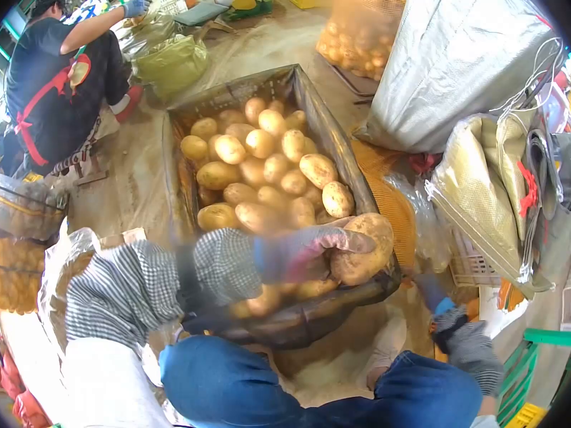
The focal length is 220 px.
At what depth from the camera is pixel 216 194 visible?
0.547 metres

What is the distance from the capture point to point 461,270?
0.539m

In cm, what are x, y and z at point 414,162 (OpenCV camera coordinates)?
(48.3, -18.9, 70.0)

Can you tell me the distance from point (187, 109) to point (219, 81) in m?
0.393

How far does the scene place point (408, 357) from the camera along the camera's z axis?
0.327m

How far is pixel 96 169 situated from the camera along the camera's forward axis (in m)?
0.692

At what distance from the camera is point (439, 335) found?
33.0 centimetres

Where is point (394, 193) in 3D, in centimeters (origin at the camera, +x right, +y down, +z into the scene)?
(32.7, -6.1, 59.6)

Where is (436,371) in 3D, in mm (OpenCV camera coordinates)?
(217, 221, 192)

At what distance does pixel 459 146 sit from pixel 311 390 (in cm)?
78.2

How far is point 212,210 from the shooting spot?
1.537ft

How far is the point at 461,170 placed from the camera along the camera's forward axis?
0.322m

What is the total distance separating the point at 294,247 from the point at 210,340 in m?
0.154

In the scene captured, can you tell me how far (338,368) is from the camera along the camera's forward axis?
53.2cm

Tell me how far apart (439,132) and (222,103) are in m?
0.618

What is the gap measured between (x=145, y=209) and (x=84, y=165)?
53.7cm

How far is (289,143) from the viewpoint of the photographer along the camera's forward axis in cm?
49.1
